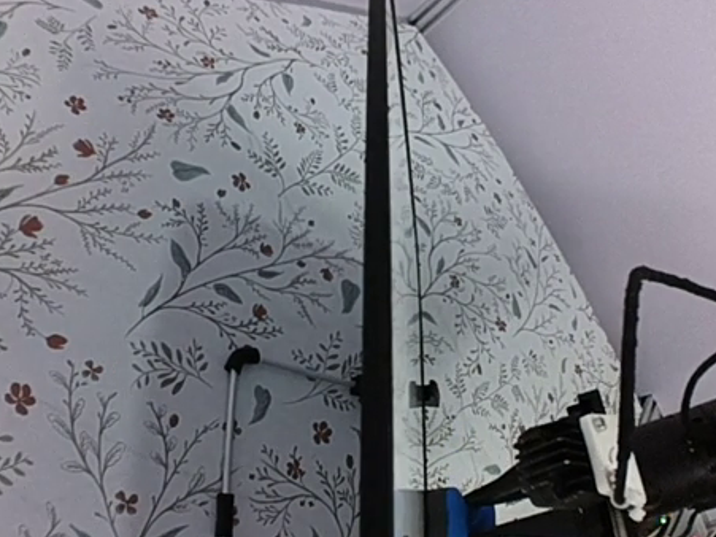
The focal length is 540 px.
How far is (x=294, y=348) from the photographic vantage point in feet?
1.234

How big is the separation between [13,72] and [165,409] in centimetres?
26.1

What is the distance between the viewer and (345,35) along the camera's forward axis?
642mm

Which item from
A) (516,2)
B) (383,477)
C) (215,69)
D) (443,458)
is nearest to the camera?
(383,477)

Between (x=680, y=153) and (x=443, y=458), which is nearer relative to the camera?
(x=443, y=458)

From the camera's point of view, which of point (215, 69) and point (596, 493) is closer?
point (596, 493)

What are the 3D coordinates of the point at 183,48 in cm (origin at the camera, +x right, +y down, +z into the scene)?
(-15.6, -19.7, 44.2)

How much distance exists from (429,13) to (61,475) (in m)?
0.848

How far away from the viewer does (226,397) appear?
324 mm

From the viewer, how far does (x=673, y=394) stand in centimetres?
74.7

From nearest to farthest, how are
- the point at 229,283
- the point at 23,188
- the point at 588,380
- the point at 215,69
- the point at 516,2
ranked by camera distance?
the point at 23,188 → the point at 229,283 → the point at 215,69 → the point at 588,380 → the point at 516,2

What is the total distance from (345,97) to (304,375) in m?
0.329

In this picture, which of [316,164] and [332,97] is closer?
[316,164]

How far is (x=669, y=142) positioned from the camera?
0.672 meters

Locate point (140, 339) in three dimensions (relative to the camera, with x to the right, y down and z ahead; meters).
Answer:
(-0.130, 0.041, 0.305)

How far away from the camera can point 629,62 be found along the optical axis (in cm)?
67.9

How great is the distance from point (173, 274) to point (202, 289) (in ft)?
0.072

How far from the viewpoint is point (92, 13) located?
0.390 m

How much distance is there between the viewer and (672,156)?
67.4 cm

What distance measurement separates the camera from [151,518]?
25.8 cm

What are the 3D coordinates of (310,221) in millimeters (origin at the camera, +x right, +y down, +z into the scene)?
(-39, -39, 446)

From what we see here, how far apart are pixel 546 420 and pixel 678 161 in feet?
1.395

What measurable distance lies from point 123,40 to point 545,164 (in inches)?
24.91
